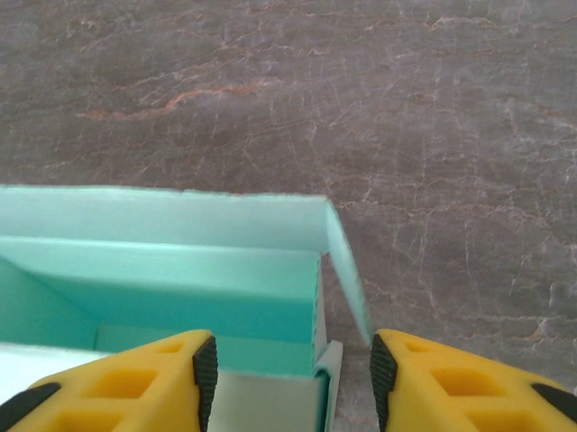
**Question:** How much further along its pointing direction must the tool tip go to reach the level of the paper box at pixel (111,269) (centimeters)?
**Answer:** 6.0 cm

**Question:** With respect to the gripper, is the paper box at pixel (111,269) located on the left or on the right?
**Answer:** Left

